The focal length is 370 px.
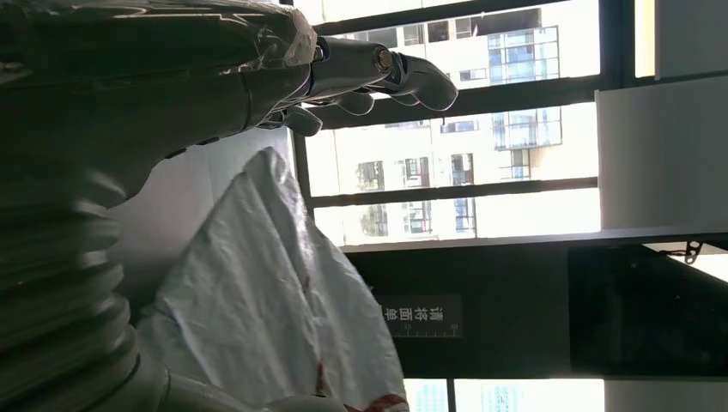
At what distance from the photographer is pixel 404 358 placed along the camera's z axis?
1.292 feet
